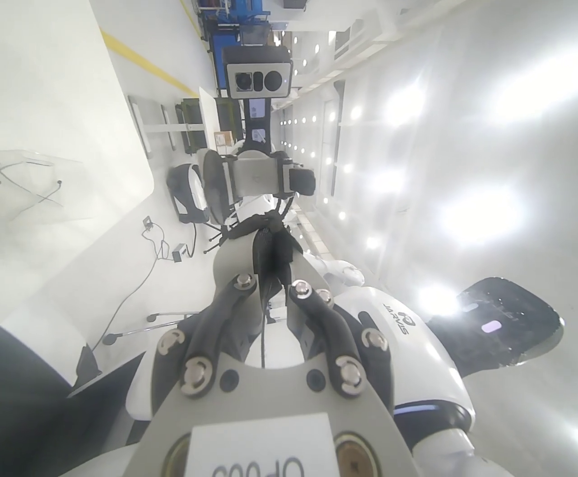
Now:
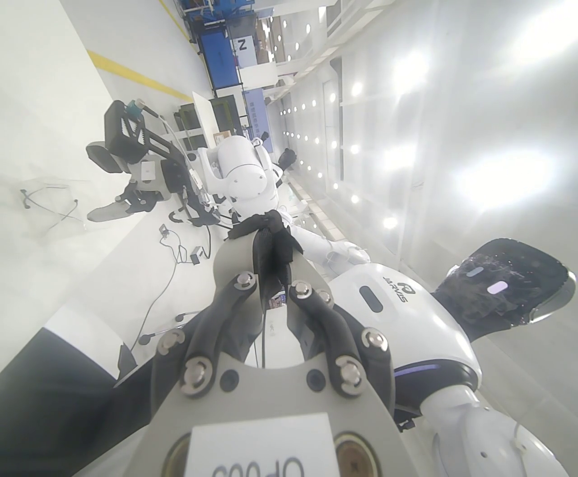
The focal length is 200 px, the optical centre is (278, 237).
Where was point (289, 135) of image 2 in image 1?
[287, 145]
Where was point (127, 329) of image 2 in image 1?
[92, 327]
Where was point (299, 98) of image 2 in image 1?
[300, 111]
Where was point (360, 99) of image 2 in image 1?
[358, 122]
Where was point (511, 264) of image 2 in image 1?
[503, 304]
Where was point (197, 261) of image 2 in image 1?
[178, 258]
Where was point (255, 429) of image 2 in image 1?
on the gripper
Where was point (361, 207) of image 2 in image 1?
[348, 224]
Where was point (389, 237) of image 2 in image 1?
[370, 256]
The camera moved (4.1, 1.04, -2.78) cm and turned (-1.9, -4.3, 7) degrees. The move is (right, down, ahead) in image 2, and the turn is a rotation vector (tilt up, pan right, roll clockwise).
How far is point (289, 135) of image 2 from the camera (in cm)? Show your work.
Same point in image 1: (287, 145)
Lens distortion: small
With the camera's turn undone = (287, 145) rotated by (1.9, 4.3, -7) degrees = (290, 135)
Shift in x = 290 - 289 = 1 px, too small to triangulate
Depth ≈ 662.6 cm
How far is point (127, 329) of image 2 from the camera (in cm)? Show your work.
Same point in image 1: (92, 327)
Lens distortion: small
With the camera's turn undone = (92, 327) rotated by (1.9, 4.3, -7) degrees = (131, 333)
Shift in x = 131 - 127 = 4 px, too small to triangulate
Depth ≈ 125.6 cm
